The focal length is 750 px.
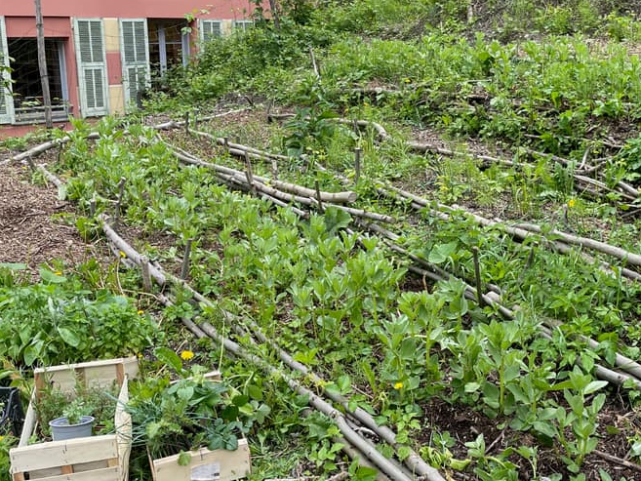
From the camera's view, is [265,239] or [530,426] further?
[265,239]

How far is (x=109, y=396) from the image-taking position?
336cm

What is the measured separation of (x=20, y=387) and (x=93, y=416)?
0.47m

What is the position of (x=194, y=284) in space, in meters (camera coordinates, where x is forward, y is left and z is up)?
(4.83, 0.79, -0.28)

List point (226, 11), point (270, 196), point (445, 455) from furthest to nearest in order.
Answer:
1. point (226, 11)
2. point (270, 196)
3. point (445, 455)

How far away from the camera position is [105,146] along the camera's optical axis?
741 centimetres

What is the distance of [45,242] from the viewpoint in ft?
18.3

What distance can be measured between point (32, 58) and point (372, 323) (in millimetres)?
10419

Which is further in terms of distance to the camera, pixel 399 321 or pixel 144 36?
pixel 144 36

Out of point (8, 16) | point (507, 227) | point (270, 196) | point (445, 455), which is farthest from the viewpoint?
point (8, 16)

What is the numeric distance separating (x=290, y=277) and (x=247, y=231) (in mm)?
730

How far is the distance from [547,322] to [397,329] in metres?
0.91

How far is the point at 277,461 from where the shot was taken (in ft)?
11.0

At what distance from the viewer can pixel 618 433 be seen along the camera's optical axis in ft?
10.8

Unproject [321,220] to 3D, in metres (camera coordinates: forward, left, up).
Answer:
(5.06, -0.01, 0.14)

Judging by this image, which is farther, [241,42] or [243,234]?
[241,42]

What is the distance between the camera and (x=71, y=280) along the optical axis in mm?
4539

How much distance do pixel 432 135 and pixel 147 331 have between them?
4.16 m

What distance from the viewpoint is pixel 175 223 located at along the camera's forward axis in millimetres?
5577

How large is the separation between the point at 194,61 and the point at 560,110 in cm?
812

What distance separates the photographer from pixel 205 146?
7956 millimetres

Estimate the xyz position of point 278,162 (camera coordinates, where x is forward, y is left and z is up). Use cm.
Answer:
(700, 38, 73)

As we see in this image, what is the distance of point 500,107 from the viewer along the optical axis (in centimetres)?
707
